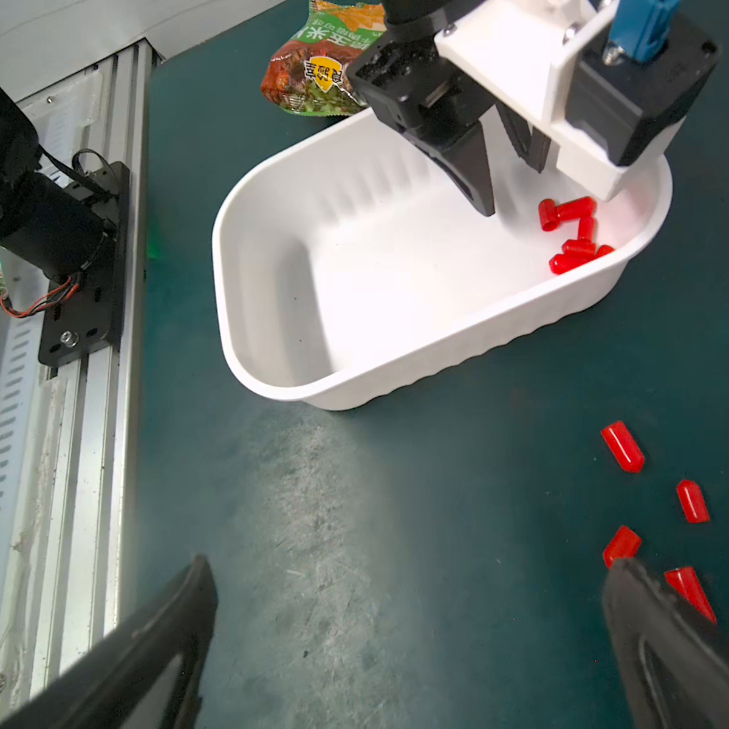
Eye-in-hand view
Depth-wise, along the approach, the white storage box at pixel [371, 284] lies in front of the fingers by 9.1in.
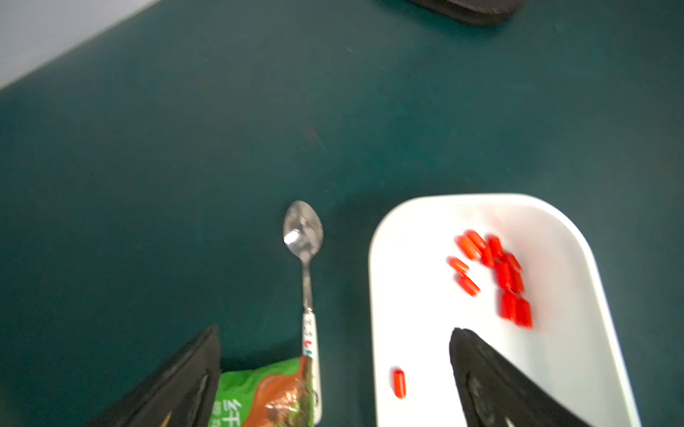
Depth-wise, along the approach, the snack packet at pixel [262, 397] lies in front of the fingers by 1.5in.
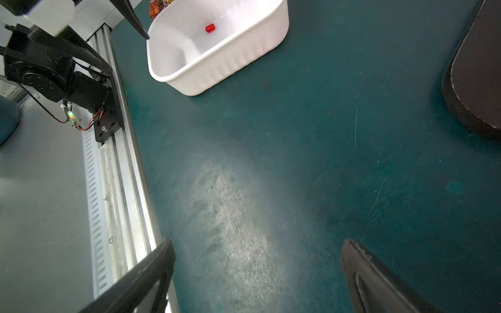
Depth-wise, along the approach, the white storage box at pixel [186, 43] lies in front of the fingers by 13.8in.
